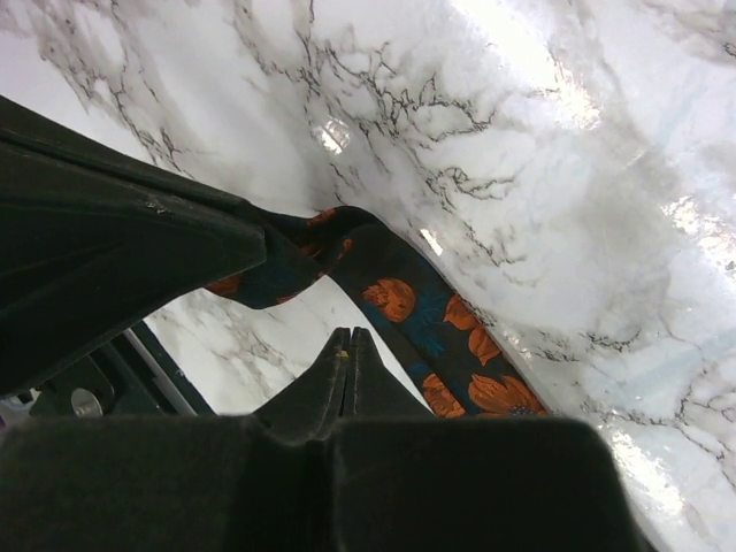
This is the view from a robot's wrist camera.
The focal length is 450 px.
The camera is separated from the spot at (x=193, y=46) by 22.1 cm.
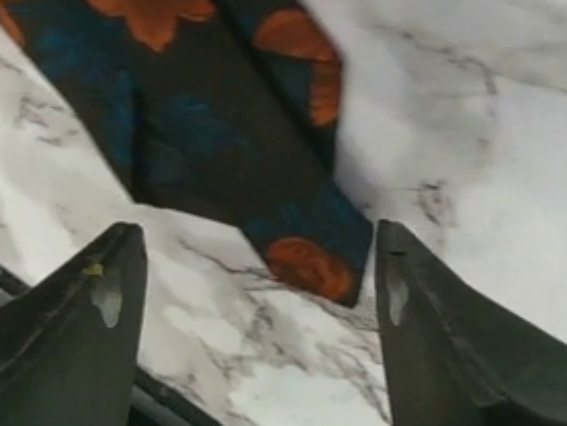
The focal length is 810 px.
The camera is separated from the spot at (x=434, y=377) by 8.9 cm.
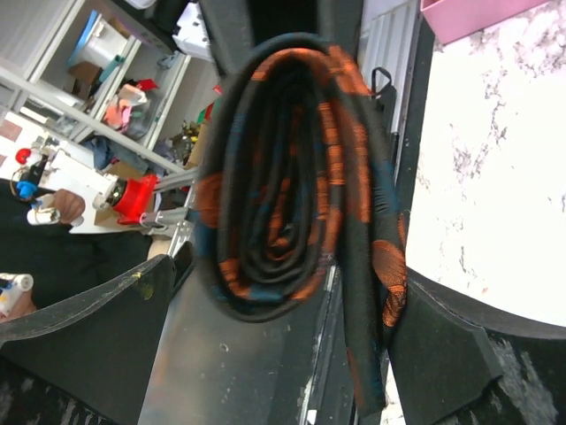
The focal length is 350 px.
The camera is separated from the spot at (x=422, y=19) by 57.5 cm.
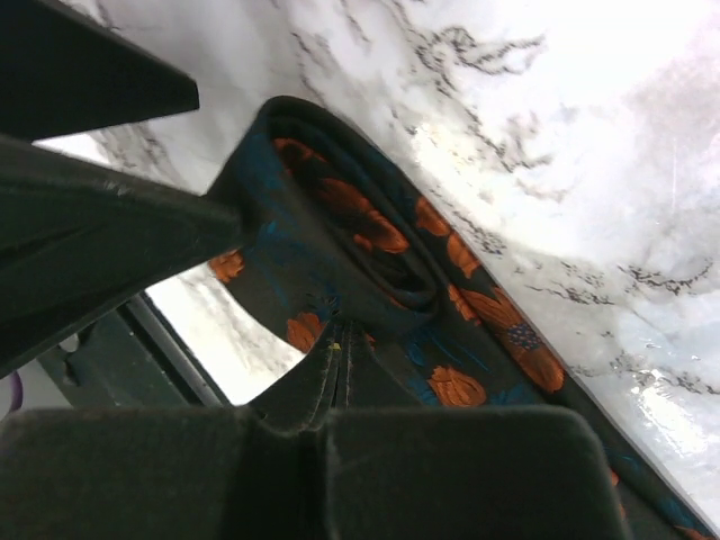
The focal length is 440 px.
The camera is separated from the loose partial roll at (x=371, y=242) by 14.5 cm.
